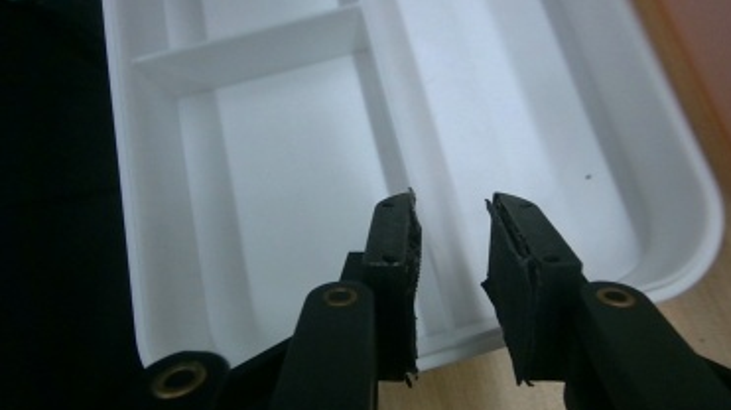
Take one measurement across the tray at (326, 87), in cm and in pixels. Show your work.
True size ≈ 17.4 cm
Edges: (121, 166), (704, 166)
Size in pixels = 704 − 121 = 583 px
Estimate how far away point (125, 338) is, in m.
0.139
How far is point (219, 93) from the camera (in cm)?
16.1
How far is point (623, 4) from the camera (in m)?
0.157
